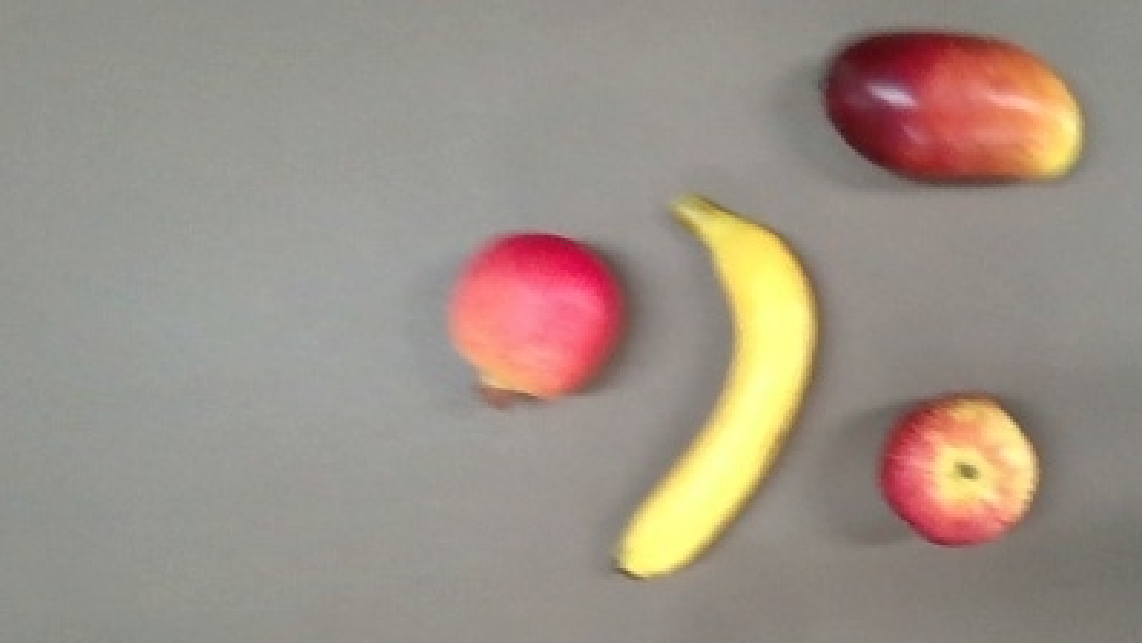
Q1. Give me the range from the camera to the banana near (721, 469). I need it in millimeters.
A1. Roughly 535 millimeters from the viewpoint.

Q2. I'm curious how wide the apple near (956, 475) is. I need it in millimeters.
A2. 70 millimeters or so.

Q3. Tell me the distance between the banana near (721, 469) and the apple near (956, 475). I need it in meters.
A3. Looks like 0.111 meters.

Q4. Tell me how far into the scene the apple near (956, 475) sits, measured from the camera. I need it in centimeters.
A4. Depth: 50.2 centimeters.

